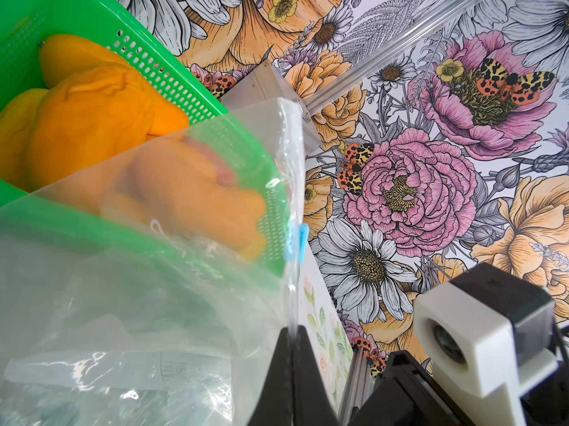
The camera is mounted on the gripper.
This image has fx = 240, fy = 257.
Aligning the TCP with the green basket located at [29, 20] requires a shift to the left.
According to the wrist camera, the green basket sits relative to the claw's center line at 5 in up.
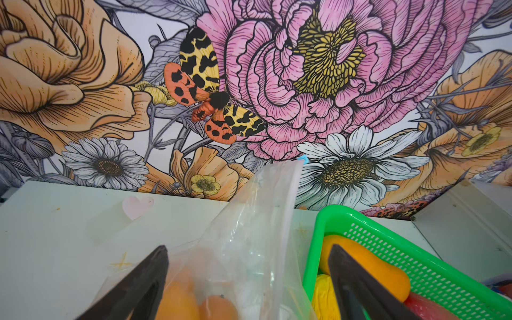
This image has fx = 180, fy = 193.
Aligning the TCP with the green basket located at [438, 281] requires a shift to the right.
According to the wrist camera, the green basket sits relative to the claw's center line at 9 in down.
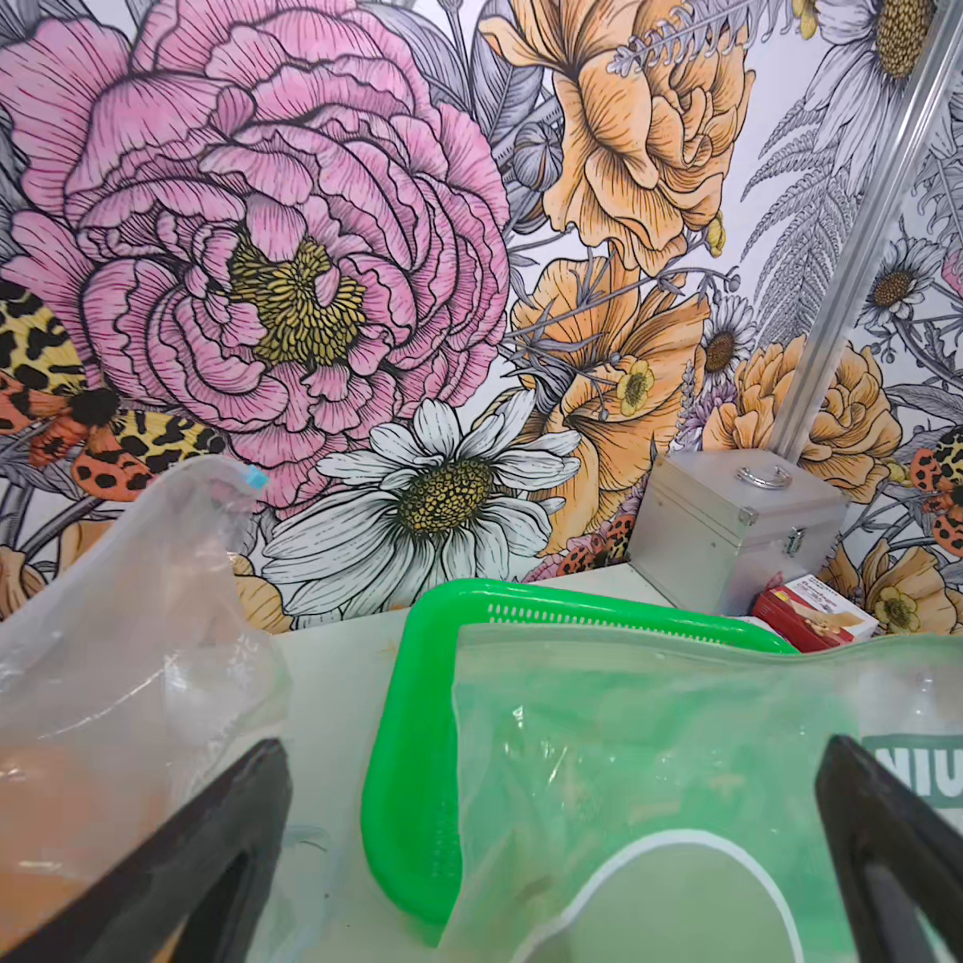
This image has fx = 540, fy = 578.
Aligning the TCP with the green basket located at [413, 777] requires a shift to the left.
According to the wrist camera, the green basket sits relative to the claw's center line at 9 in down.
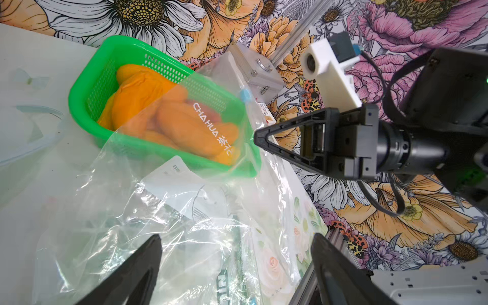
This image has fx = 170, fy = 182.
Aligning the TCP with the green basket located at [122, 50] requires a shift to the left.
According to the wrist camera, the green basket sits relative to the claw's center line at 4 in up.
